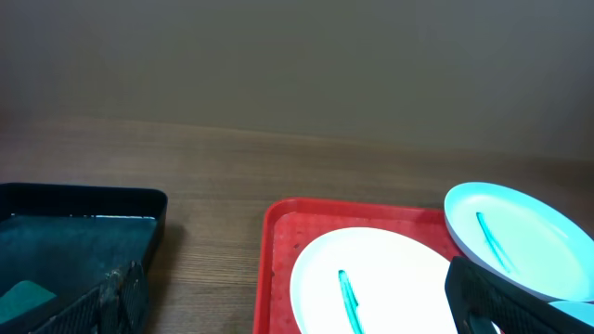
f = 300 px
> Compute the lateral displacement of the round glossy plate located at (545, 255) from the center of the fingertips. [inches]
right 12.2
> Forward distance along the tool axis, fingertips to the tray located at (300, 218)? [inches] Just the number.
9.7
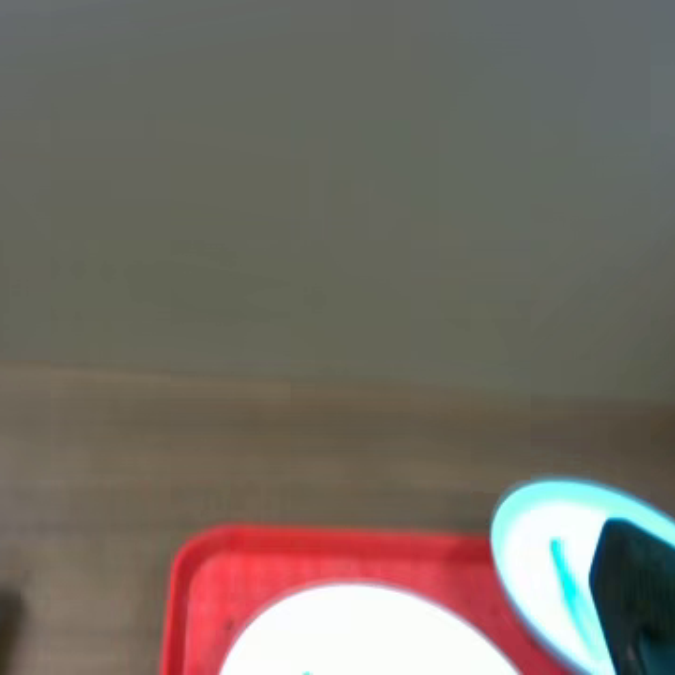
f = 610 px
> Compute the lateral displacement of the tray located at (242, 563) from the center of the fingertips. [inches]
left 1.4
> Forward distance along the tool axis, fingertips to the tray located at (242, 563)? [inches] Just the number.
9.7
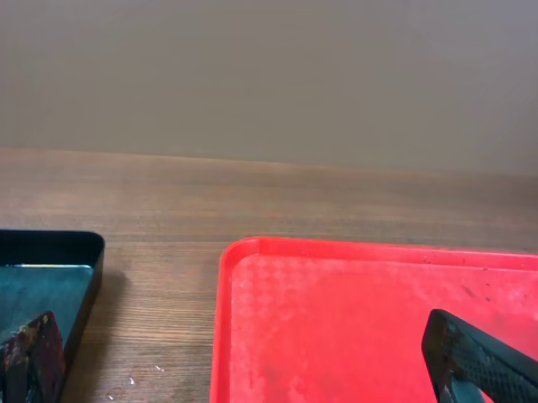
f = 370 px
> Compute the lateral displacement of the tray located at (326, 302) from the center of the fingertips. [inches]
right 3.1
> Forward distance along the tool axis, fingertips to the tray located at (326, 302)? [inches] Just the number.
7.6
